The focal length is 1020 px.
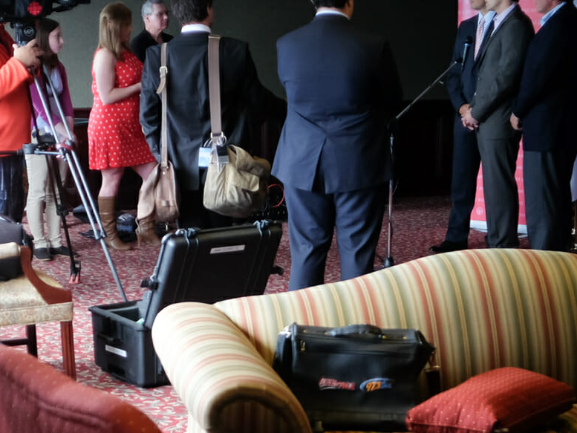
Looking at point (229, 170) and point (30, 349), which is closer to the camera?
point (30, 349)

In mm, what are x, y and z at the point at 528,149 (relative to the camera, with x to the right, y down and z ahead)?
(1302, -363, 5501)

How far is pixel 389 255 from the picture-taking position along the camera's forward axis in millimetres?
5590

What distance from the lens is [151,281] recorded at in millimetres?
3851

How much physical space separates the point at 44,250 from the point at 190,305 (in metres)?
3.45

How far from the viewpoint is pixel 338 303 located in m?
2.93

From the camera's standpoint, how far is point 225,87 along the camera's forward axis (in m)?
4.72

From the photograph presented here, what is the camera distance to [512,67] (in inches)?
215

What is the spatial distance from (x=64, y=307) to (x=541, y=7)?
3.12 m

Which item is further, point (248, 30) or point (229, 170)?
point (248, 30)

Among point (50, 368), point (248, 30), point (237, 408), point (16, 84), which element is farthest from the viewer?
point (248, 30)

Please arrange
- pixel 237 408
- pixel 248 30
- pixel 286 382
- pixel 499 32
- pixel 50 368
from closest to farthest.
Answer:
pixel 50 368 → pixel 237 408 → pixel 286 382 → pixel 499 32 → pixel 248 30

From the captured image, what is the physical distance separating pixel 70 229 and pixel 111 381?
3.37 meters

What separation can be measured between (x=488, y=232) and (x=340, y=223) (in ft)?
5.52

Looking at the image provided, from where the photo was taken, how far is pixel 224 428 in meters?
2.21

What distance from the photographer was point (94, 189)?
831cm

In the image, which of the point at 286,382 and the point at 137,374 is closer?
the point at 286,382

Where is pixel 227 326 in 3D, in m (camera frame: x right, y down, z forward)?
(-0.16, 0.30, 2.76)

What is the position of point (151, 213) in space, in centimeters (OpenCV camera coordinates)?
(-85, -2, 635)

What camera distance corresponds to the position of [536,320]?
9.70ft

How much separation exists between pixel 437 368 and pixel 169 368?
767 millimetres

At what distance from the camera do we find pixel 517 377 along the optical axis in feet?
8.67

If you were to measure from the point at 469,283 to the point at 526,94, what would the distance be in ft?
8.66
